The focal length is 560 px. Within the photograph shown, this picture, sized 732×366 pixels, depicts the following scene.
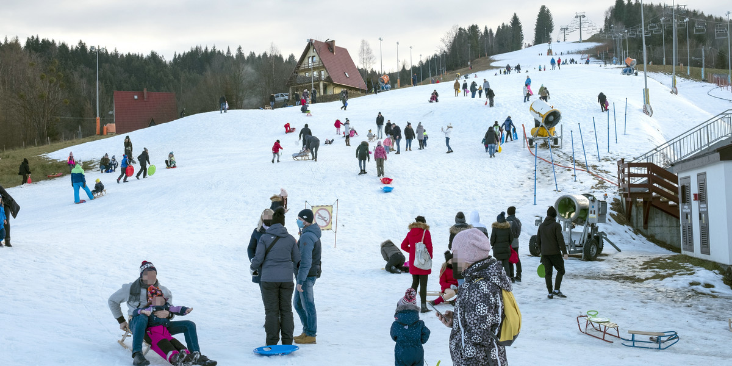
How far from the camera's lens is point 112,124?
164ft

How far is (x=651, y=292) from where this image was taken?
11.0 metres

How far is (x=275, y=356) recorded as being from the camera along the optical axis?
6.63 m

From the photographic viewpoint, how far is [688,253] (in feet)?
47.9

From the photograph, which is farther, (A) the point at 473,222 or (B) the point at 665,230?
(B) the point at 665,230

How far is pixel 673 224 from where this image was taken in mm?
17875

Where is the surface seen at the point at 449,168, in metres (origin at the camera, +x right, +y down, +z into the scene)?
(3.81, -0.68, 25.45)

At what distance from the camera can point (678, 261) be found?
1361cm

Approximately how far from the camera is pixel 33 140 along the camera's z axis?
59.3m

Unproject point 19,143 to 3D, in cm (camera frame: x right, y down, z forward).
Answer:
(-3605, -415, 5778)

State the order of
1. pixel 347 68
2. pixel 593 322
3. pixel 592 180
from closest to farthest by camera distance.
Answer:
pixel 593 322
pixel 592 180
pixel 347 68

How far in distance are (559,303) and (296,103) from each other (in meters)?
45.2

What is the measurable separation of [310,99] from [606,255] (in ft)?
151

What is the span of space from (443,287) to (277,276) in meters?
4.13

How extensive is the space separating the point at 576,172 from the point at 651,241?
6093 mm

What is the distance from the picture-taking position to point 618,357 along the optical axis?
6957mm

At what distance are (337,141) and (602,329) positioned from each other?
86.8 feet

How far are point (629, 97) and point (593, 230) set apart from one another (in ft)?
91.7

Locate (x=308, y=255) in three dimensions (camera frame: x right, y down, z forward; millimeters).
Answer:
(-746, 944, 7195)

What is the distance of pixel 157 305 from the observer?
6250 mm

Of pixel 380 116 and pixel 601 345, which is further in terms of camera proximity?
pixel 380 116

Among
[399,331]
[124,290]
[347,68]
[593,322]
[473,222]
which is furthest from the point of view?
[347,68]

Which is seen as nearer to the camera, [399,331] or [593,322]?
[399,331]
